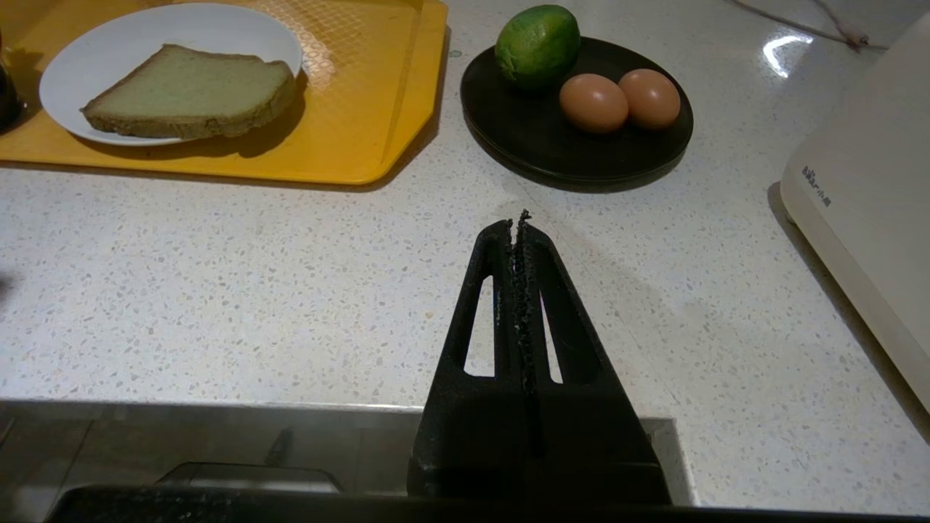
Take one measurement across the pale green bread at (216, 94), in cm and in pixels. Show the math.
True span ≈ 14.2 cm
Opposite edges: (110, 87), (292, 100)
Span in the image = √((292 − 110)² + (100 − 87)²) = 182 px
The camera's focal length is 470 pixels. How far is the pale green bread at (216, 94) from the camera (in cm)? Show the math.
Depth = focal length × true span / span in the image = 470 × 14.2 / 182 = 36.7 cm
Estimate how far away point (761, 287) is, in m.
0.330
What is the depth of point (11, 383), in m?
0.259
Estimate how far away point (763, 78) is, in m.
0.479
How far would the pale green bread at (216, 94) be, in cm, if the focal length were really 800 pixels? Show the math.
Depth = focal length × true span / span in the image = 800 × 14.2 / 182 = 62.4 cm
